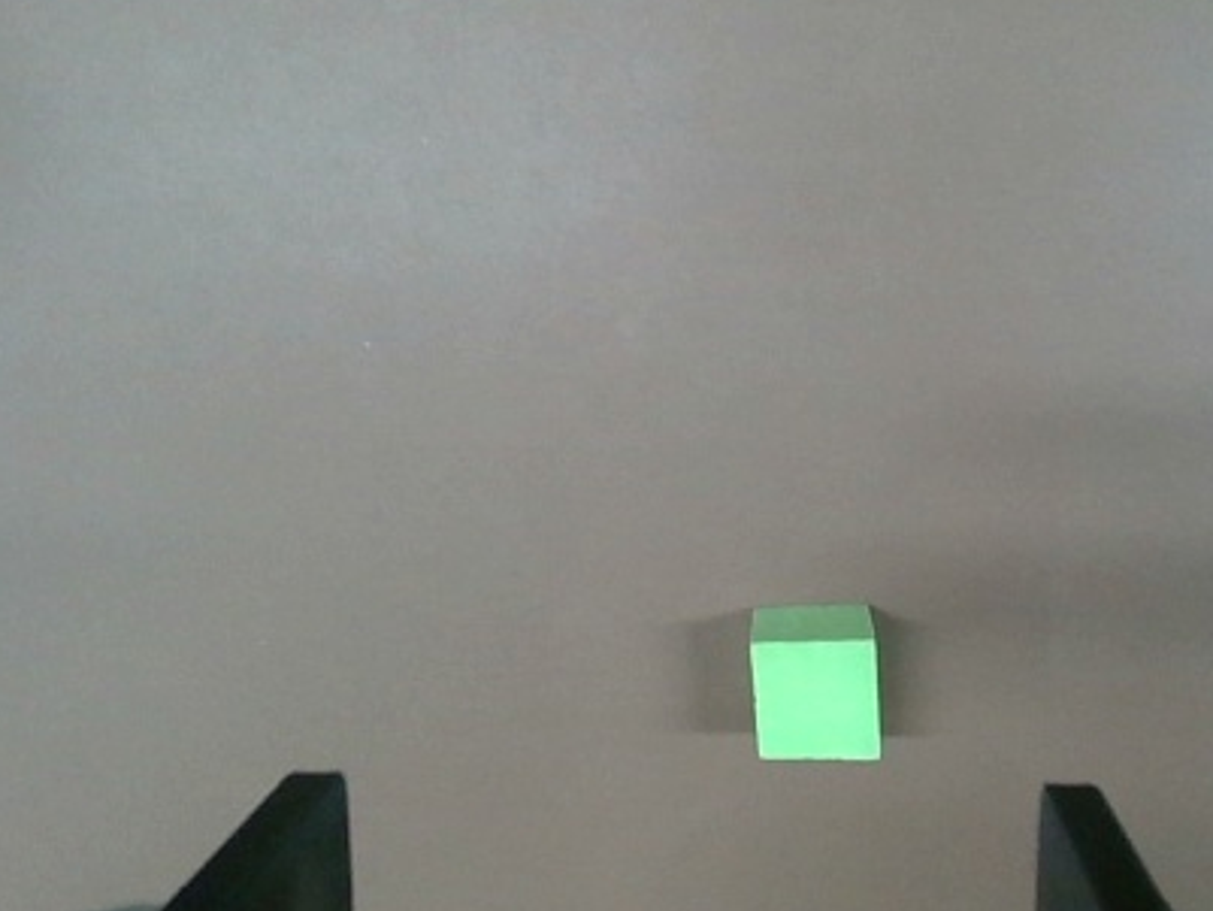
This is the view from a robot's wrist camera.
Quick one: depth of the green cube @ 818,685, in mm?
560 millimeters
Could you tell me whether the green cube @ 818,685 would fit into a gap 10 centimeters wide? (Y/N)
Y
